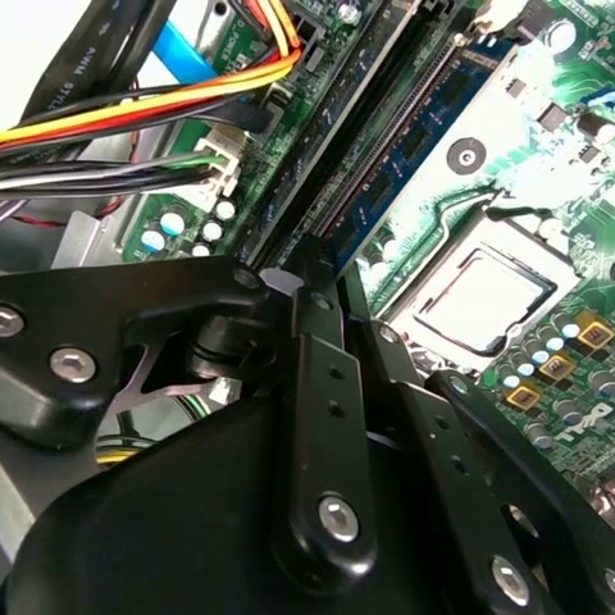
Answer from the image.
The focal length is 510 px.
To grasp the processor socket at (472, 301), what opening width is needed?
Answer:
5.4 centimetres.
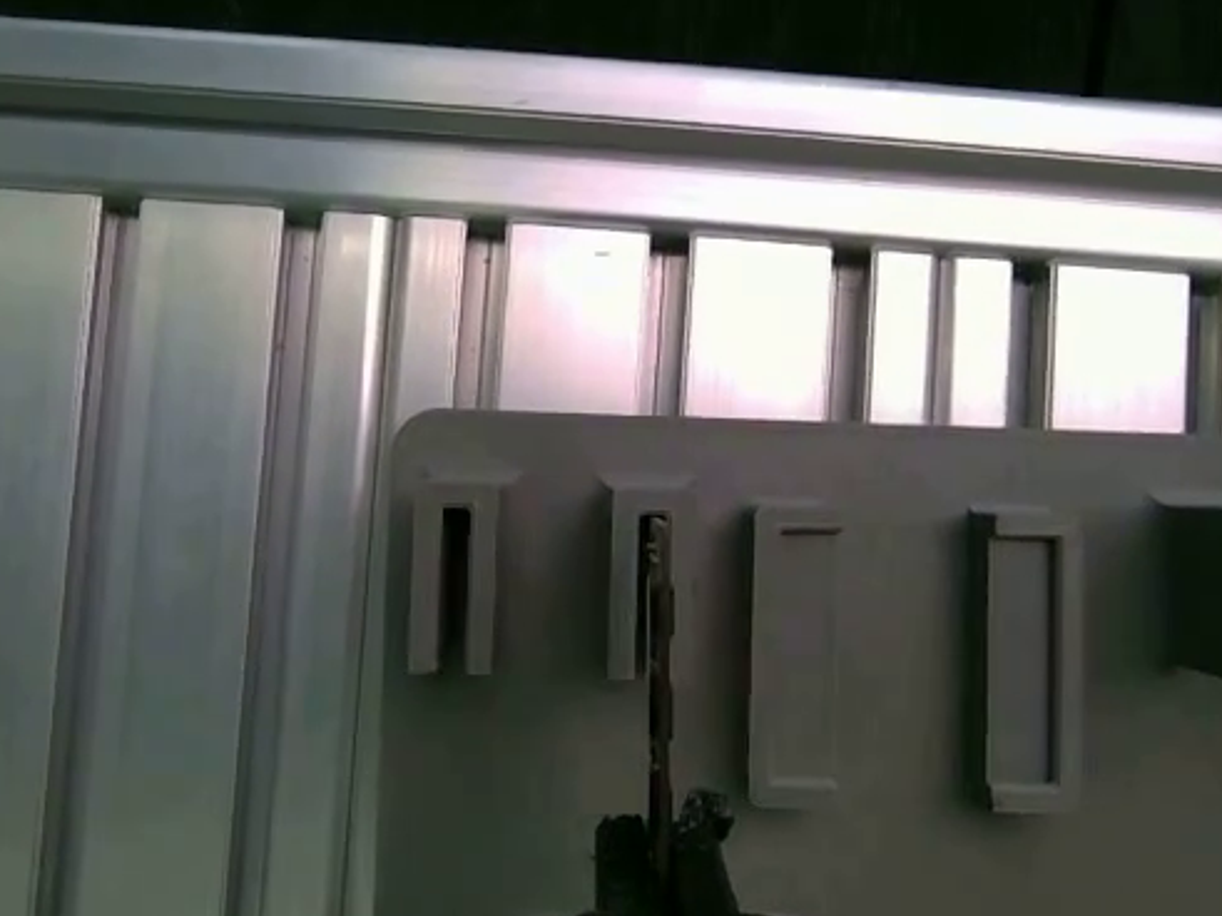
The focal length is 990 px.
To grasp the grey holder block at (1026, 551), what opening width is needed?
Answer:
1.9 centimetres.
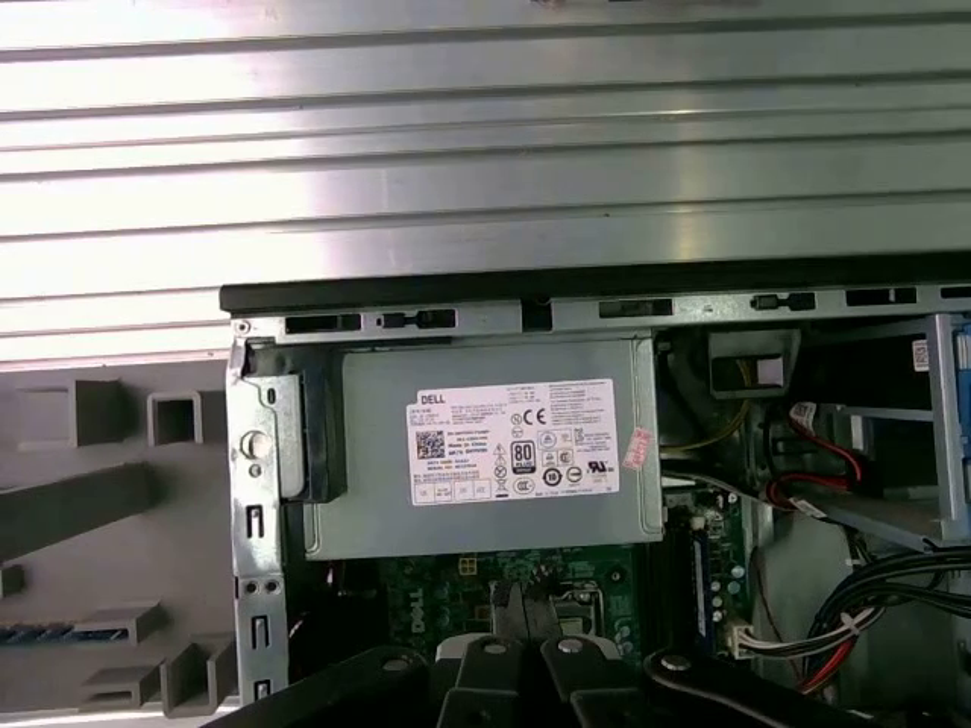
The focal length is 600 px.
To grasp the label at (507, 440), what opening width is needed?
Answer:
4.2 centimetres.
